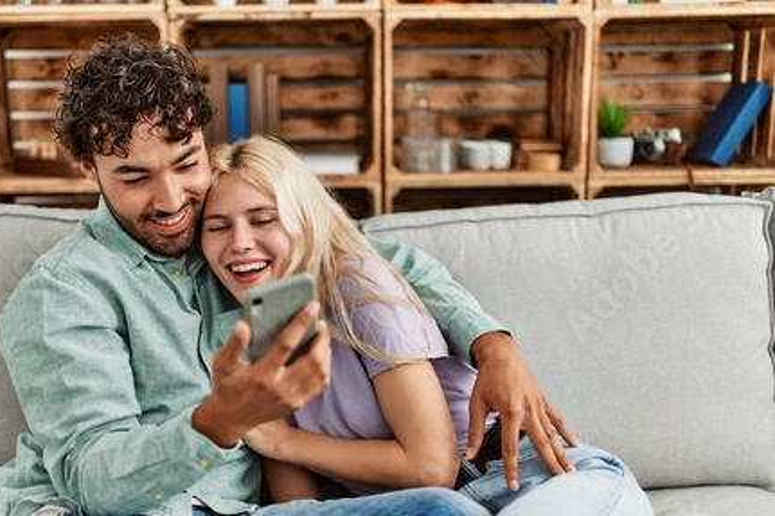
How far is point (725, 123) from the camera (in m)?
2.83
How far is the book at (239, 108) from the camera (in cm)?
283.2
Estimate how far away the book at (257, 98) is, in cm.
284.0
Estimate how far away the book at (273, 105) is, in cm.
284.6
